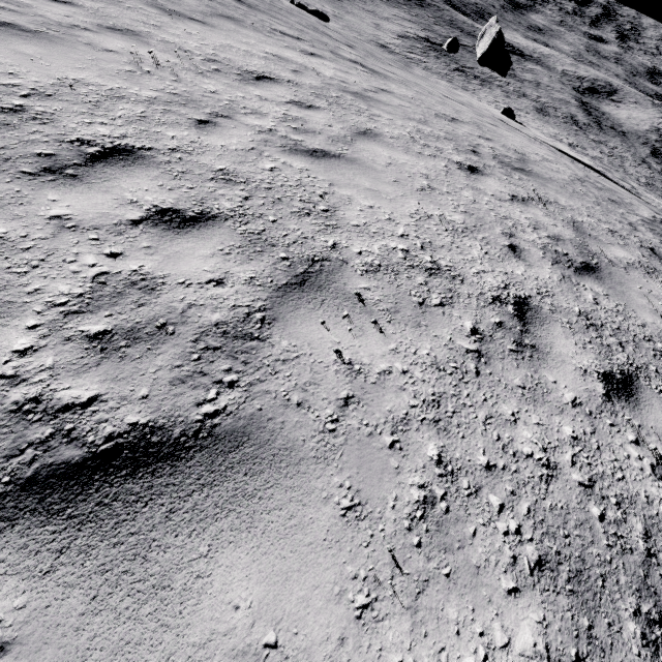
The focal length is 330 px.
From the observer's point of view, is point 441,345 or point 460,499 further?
point 441,345

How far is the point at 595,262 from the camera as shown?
5.00 meters

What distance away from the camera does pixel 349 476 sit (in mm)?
1710

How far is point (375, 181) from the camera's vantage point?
13.9 feet

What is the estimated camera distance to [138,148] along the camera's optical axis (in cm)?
313

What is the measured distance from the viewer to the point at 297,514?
1.53 metres

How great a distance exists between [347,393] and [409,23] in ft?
221

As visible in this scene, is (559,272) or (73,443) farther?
(559,272)

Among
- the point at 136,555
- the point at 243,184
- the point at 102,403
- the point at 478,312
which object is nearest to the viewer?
the point at 136,555

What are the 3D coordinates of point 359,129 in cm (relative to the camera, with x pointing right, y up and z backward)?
(48, 336, -553)

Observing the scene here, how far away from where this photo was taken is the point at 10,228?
2.15m

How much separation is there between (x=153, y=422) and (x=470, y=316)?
257cm

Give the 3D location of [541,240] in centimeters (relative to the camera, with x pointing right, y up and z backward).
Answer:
(309, 133, -486)

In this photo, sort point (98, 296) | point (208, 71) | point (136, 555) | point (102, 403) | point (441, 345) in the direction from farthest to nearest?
1. point (208, 71)
2. point (441, 345)
3. point (98, 296)
4. point (102, 403)
5. point (136, 555)

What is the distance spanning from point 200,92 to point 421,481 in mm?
5416

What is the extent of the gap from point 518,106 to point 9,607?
55054mm

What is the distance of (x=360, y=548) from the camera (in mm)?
1517

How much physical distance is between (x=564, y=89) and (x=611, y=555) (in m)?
82.4

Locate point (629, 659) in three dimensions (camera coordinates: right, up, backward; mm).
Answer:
(1422, -1565, -1577)

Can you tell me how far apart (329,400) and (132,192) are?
2355mm

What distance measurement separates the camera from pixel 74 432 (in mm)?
1507

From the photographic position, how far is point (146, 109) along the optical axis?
3709mm
